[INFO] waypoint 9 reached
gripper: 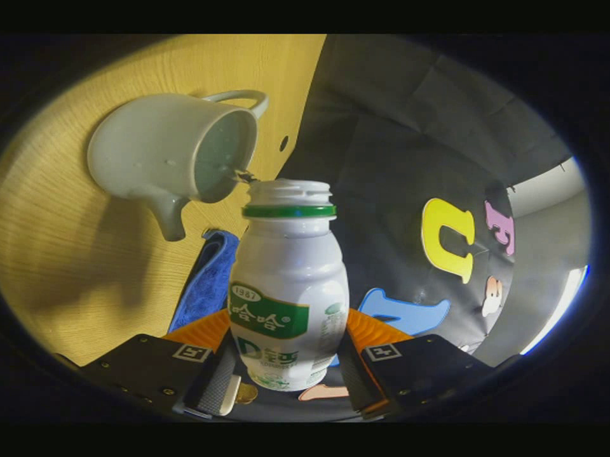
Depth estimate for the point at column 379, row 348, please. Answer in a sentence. The distance from the camera to the point at column 379, row 348 is 71 mm.
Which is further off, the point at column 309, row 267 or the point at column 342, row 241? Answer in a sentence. Of the point at column 309, row 267 and the point at column 342, row 241, the one farther from the camera is the point at column 342, row 241.
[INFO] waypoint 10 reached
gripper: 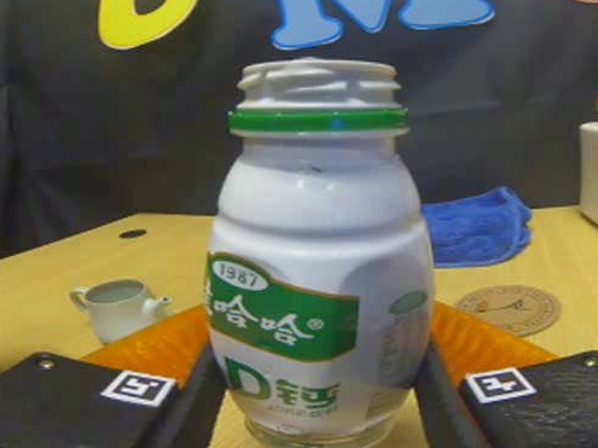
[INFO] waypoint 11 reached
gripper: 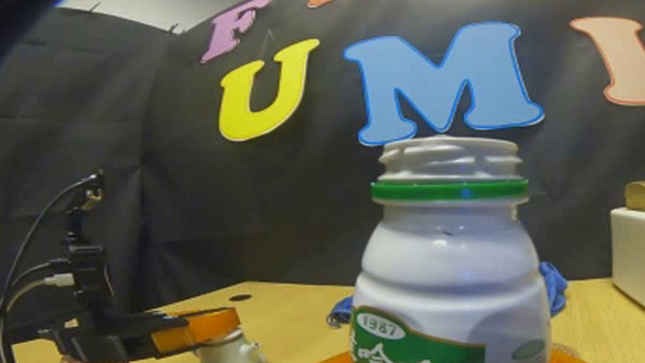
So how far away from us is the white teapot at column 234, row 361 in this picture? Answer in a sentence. The white teapot at column 234, row 361 appears at a camera distance of 272 mm.
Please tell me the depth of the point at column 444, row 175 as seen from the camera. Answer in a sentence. The camera sees the point at column 444, row 175 at a depth of 76 mm.
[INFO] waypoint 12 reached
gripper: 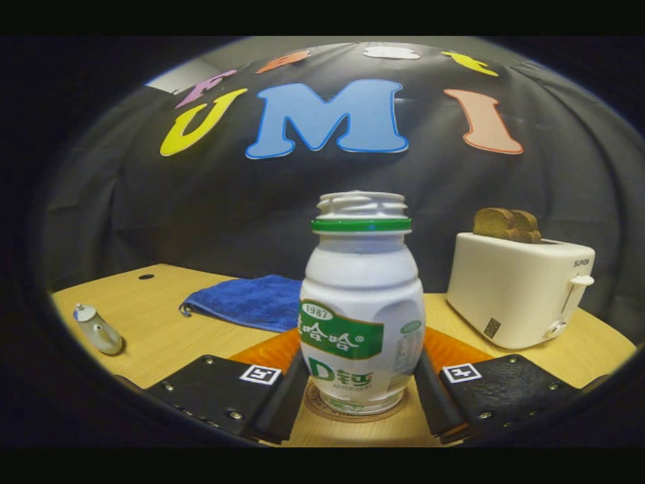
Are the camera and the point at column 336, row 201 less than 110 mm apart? yes
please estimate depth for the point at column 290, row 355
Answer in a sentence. The depth of the point at column 290, row 355 is 94 mm.
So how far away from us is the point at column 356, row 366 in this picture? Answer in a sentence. The distance between the lens and the point at column 356, row 366 is 73 mm.
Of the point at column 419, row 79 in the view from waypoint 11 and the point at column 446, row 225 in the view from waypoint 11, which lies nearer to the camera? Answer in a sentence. Measured from the camera, the closer of the point at column 419, row 79 in the view from waypoint 11 and the point at column 446, row 225 in the view from waypoint 11 is the point at column 446, row 225 in the view from waypoint 11.
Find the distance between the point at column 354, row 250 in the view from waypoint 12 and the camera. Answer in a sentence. Along the camera's viewing axis, the point at column 354, row 250 in the view from waypoint 12 is 78 mm out.
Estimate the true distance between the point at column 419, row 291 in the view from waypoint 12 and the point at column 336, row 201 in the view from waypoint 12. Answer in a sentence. The real-world distance between the point at column 419, row 291 in the view from waypoint 12 and the point at column 336, row 201 in the view from waypoint 12 is approximately 57 mm.
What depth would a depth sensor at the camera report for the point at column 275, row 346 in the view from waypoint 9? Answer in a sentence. Relative to the camera, the point at column 275, row 346 in the view from waypoint 9 sits at a depth of 75 mm.
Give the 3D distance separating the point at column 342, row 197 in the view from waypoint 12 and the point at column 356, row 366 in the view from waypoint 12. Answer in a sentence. Measured in 3D, the distance from the point at column 342, row 197 in the view from waypoint 12 to the point at column 356, row 366 in the view from waypoint 12 is 84 mm.
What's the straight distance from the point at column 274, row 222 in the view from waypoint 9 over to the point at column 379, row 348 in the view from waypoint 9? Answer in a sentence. The direct distance between the point at column 274, row 222 in the view from waypoint 9 and the point at column 379, row 348 in the view from waypoint 9 works out to 87 mm.
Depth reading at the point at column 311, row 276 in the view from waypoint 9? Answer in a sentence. The estimated depth of the point at column 311, row 276 in the view from waypoint 9 from the camera is 77 mm.
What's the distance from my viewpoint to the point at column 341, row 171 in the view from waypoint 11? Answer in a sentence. Along the camera's viewing axis, the point at column 341, row 171 in the view from waypoint 11 is 668 mm out.
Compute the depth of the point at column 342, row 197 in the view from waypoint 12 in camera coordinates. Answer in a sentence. The photo places the point at column 342, row 197 in the view from waypoint 12 at a depth of 81 mm.
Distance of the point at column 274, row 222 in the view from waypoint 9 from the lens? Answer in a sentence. The point at column 274, row 222 in the view from waypoint 9 sits 78 mm from the camera.
